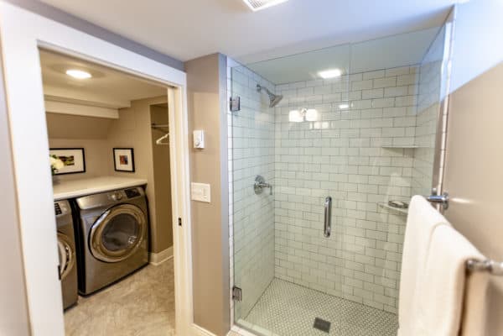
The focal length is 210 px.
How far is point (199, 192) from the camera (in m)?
1.66
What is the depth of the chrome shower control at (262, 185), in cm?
217.6
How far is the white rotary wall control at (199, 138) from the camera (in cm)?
160.1
